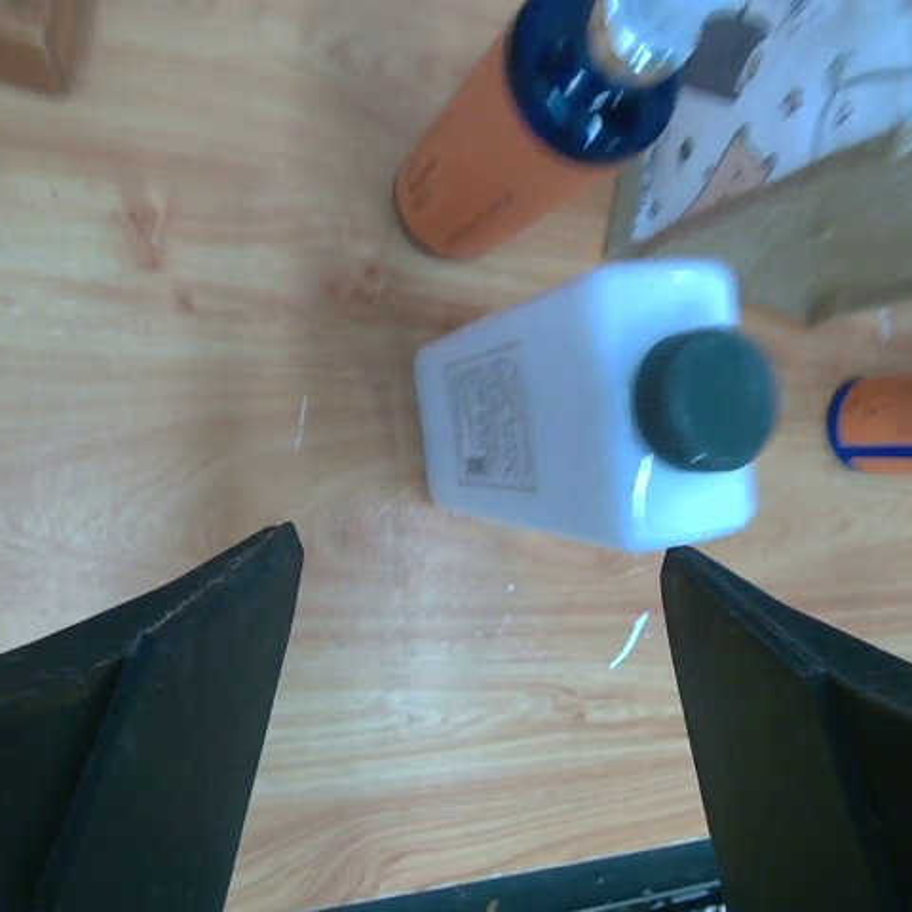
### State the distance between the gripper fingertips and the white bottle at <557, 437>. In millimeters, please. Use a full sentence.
Measured from the fingertips, the white bottle at <557, 437> is 71 millimeters away.

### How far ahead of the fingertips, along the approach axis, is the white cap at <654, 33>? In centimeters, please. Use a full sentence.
Measured along the approach axis, the fingertips are short of the white cap at <654, 33> by 12.1 centimeters.

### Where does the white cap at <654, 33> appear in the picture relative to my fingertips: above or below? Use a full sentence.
In the picture, the white cap at <654, 33> is above the fingertips.

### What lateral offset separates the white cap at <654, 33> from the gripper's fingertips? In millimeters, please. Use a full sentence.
Measured sideways from the fingers, the position of the white cap at <654, 33> is 41 millimeters right.

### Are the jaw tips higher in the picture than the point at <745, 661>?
Yes.

